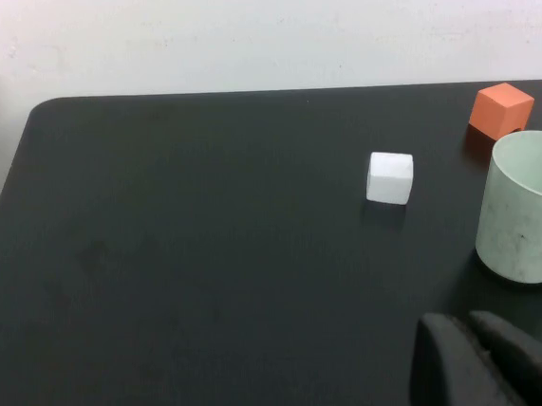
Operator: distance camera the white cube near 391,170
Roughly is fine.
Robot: approx. 46cm
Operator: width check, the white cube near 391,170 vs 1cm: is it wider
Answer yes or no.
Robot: yes
